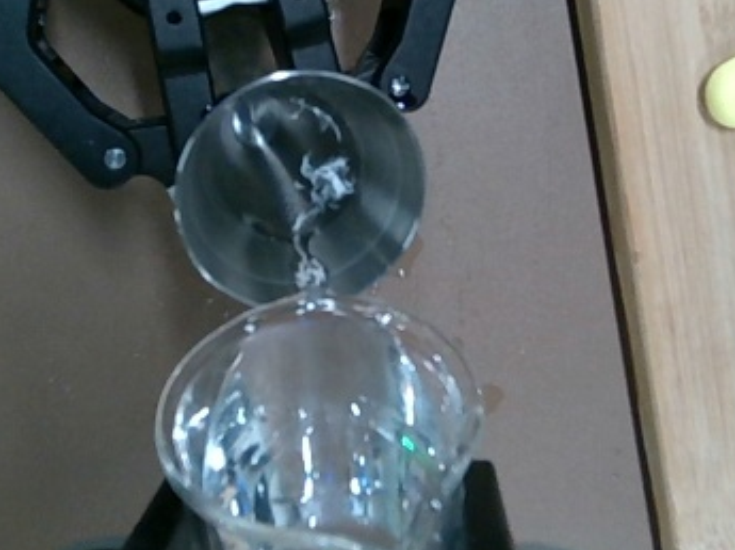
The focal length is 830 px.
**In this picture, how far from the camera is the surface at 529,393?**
11.5 in

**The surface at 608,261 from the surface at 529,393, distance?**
2.1 in

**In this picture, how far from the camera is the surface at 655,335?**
10.8 in

